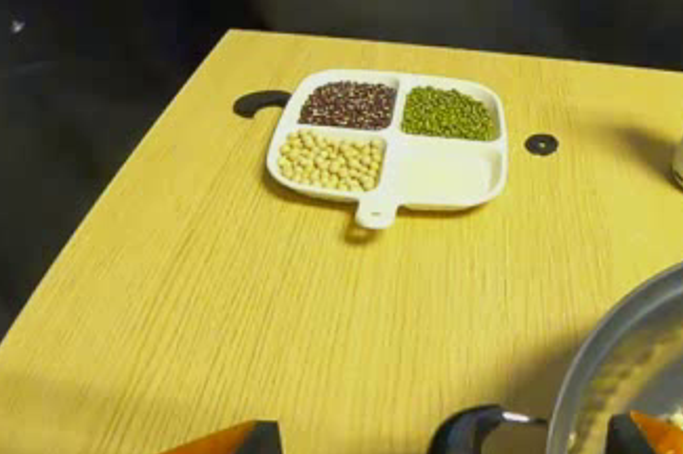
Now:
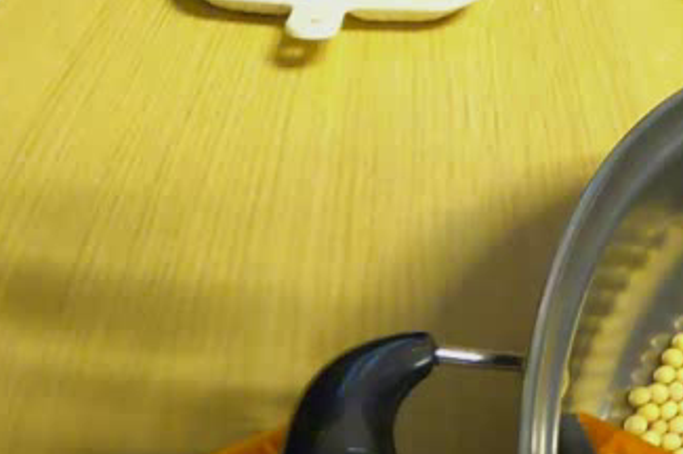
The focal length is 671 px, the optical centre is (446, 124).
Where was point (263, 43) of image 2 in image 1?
[336, 225]
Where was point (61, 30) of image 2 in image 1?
[176, 204]
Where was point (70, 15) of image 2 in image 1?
[181, 192]
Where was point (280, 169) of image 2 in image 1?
[351, 324]
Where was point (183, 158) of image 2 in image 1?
[282, 314]
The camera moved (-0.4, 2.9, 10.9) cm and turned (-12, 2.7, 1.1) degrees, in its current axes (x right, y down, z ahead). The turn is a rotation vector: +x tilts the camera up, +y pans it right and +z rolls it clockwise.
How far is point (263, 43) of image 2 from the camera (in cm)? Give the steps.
Same point in image 1: (336, 225)
Lens distortion: too large to triangulate
Depth by eye ~ 29.2 cm
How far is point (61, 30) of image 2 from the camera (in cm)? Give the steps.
Same point in image 1: (176, 204)
Lens distortion: too large to triangulate
Depth by eye ~ 28.2 cm
